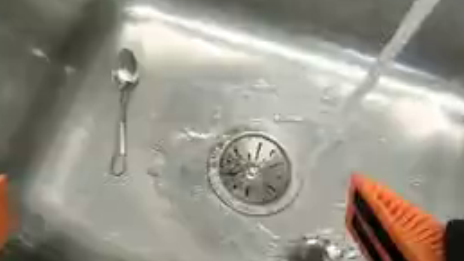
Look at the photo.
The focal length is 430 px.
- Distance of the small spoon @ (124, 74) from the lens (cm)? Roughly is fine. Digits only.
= 55
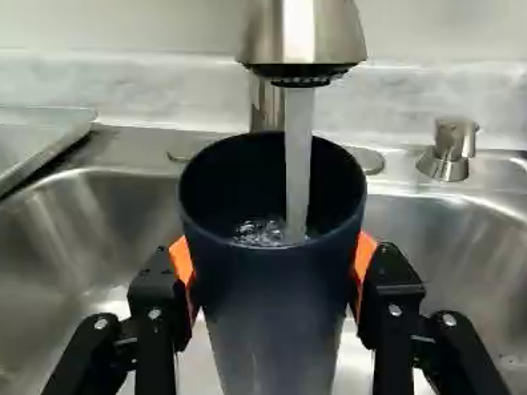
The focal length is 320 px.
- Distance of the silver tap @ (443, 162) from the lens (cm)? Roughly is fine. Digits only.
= 34
